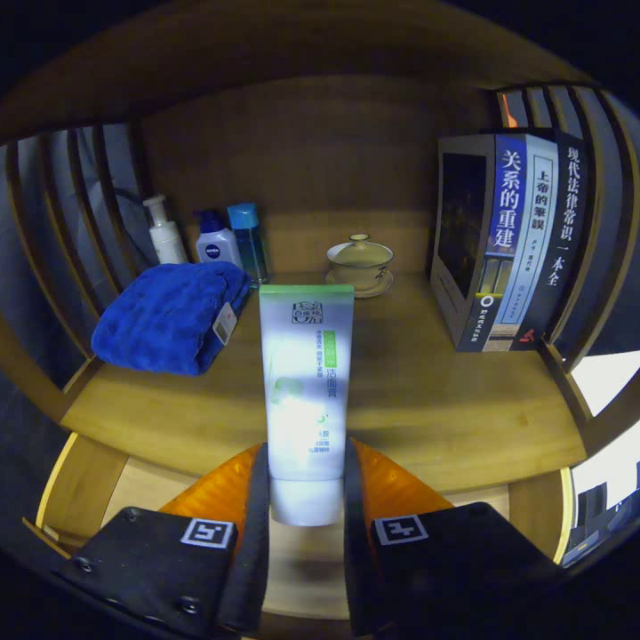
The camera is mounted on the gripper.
How far apart, point to point, are the saucer located at [384, 285] and the white tube located at [309, 309] (cm)? Leave out the unit.
Answer: 28.8
nearer the camera? the saucer or the white tube
Answer: white tube
Looking at the white tube, how wide is it (cm)? Leave out the unit.
Answer: 3.4
